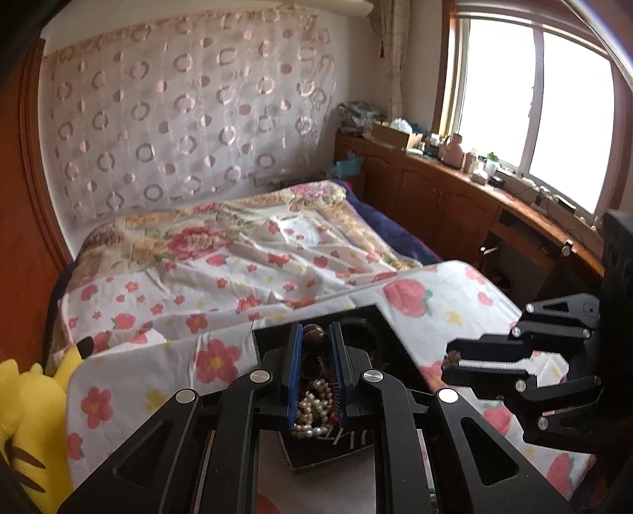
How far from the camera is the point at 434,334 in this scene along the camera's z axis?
0.941 ft

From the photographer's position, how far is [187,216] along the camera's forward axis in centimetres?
104.2

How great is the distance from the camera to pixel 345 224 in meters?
1.05

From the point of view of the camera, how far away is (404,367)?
0.20 metres

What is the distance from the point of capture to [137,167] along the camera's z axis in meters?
1.31

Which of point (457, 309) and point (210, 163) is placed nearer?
point (457, 309)

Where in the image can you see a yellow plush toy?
(27, 415)

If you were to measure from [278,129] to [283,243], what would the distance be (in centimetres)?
133.2

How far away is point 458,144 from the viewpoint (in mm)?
1259

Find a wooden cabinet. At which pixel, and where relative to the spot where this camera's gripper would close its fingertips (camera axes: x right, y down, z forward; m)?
(435,189), offset (0.746, -0.531, 1.199)

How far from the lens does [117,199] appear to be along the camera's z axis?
1342 mm

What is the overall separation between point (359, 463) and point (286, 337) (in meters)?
0.14

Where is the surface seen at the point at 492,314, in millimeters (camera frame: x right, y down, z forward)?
(289, 75, 317)

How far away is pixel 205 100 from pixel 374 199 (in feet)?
4.97

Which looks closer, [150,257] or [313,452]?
[313,452]

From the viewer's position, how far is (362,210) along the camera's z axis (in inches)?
46.42

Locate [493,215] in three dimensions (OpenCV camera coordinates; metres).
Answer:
(0.958, -0.289, 1.036)

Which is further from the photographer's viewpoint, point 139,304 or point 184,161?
point 184,161

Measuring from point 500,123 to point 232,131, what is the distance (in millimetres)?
2024

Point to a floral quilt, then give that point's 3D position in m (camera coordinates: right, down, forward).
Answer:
[237, 245], at (-0.288, -0.088, 0.863)
